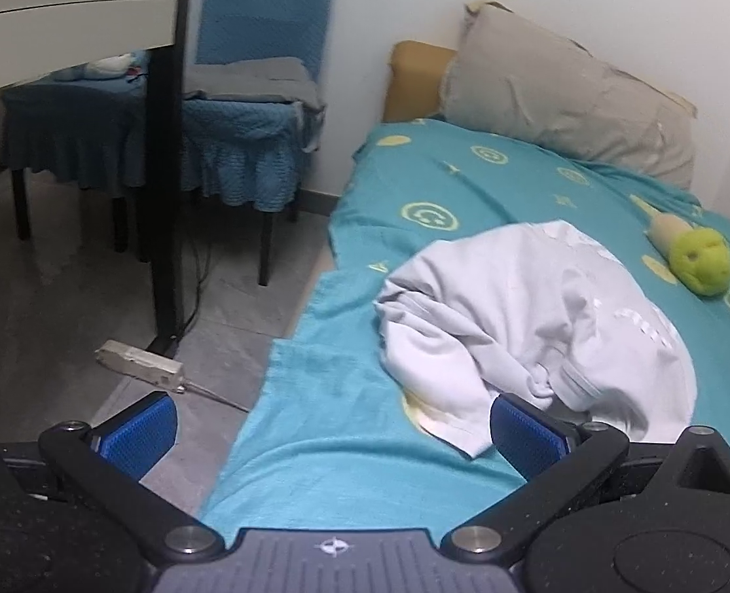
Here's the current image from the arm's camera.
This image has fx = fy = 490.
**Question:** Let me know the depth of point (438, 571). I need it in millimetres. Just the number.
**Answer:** 55

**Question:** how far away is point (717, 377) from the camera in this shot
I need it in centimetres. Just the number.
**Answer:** 45.8

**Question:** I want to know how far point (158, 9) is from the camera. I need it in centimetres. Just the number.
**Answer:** 54.4

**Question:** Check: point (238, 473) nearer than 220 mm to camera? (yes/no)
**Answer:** No.

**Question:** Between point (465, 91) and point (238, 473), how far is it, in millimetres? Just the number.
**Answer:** 1034

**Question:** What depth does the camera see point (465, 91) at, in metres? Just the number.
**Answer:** 1.076

